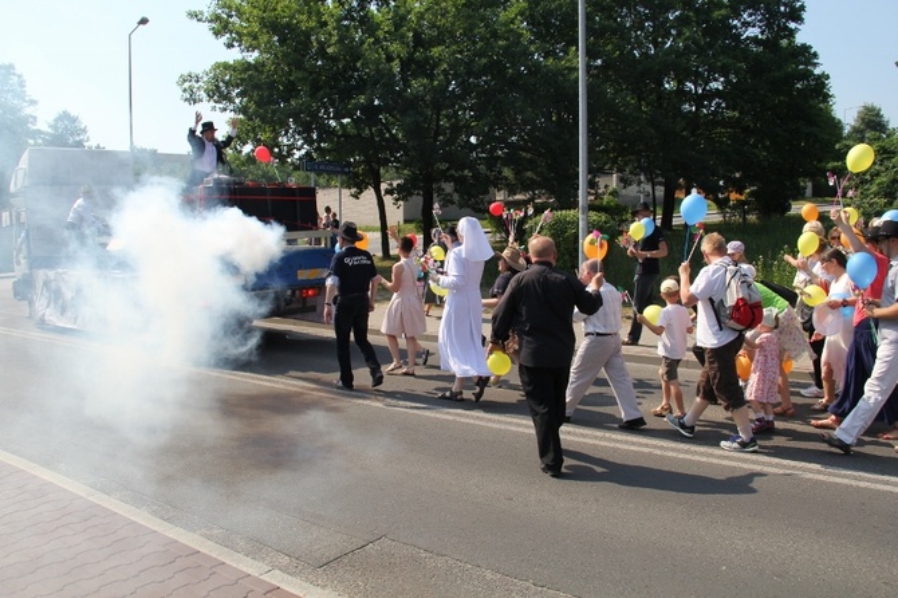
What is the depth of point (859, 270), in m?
5.699
